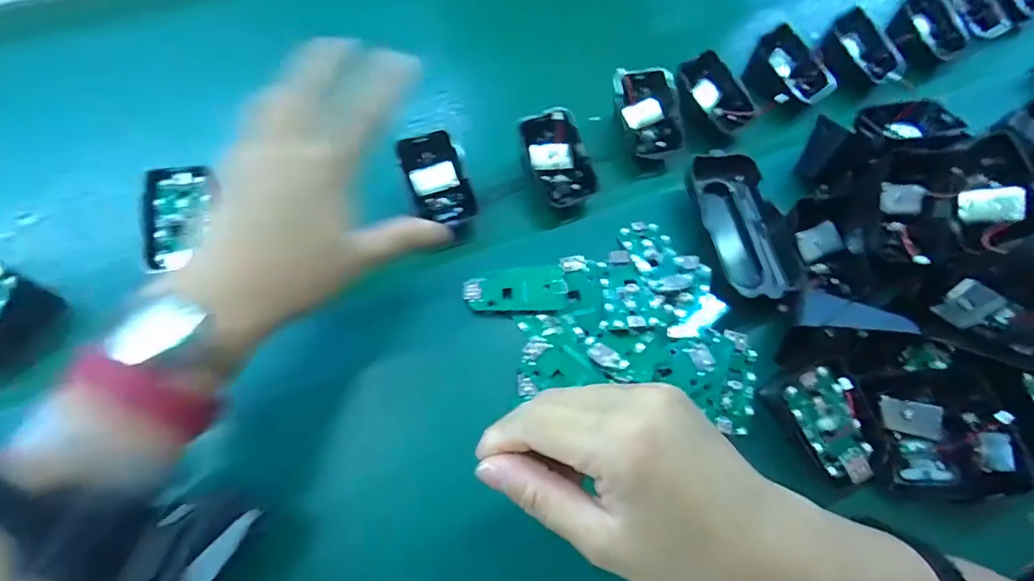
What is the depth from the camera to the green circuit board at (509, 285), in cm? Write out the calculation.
Edge pixels: (462, 295), (568, 286)
True size across the view: about 6.8 cm
Size in pixels = sqrt((568 - 462)^2 + (295 - 286)^2) = 106 px
Focal length: about 490 px
Distance from the camera = focal length * true size / size in pixels = 490 * 6.8 / 106 = 31.4 cm
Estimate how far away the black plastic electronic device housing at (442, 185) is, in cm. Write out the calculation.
Edge pixels: (420, 135), (460, 241)
True size across the view: about 7.9 cm
Size in pixels = sqrt((460 - 420)^2 + (241 - 135)^2) = 113 px
Distance from the camera = focal length * true size / size in pixels = 490 * 7.9 / 113 = 34.3 cm
